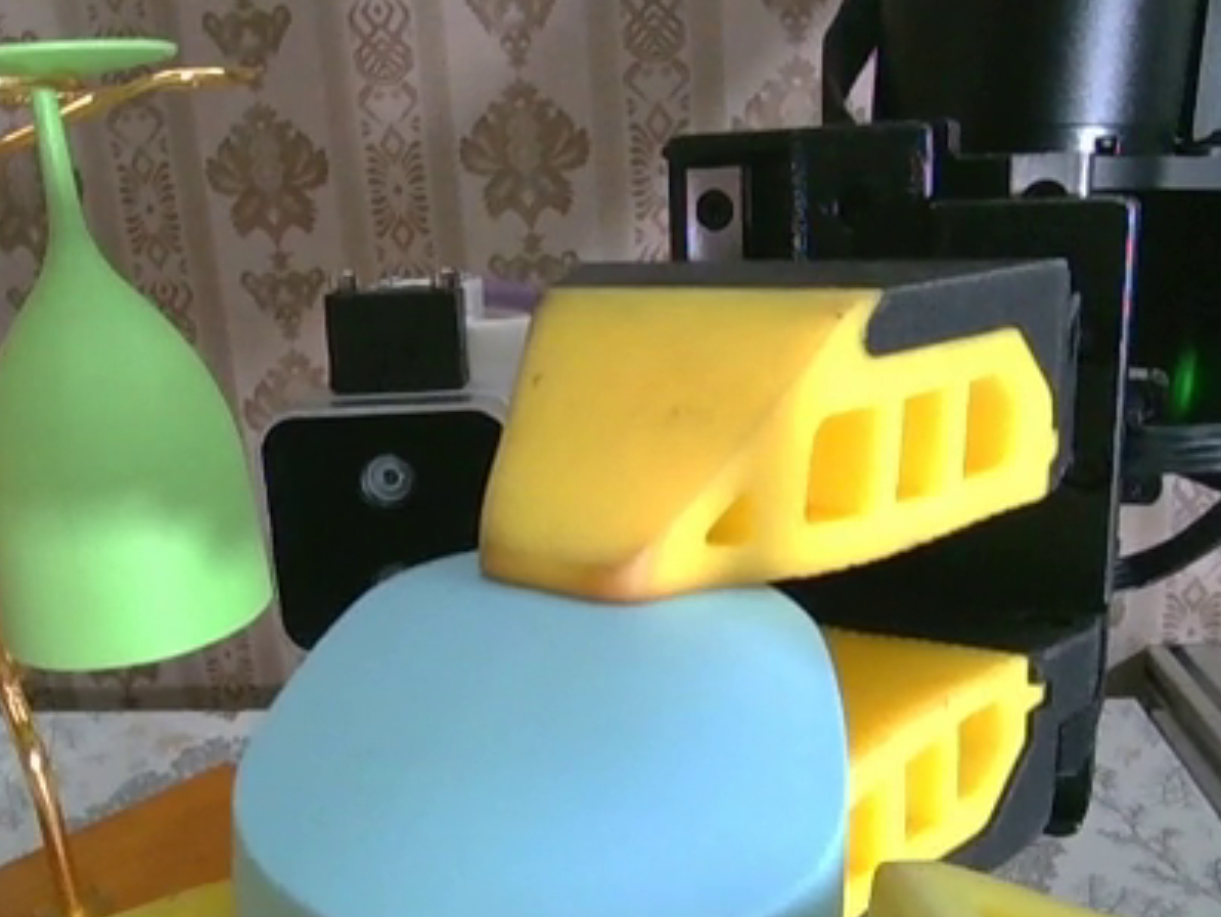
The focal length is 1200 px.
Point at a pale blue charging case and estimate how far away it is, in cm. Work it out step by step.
Pixel: (538, 826)
Opposite edges: (234, 882), (838, 904)
Span in pixels = √((838 - 234)² + (904 - 882)²) = 604 px
Actual span ≈ 3.6 cm
Distance = focal length × actual span / span in pixels = 1200 × 3.6 / 604 = 7.2 cm
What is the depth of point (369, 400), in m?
0.195
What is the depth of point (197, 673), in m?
0.746
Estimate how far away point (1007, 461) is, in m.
0.126
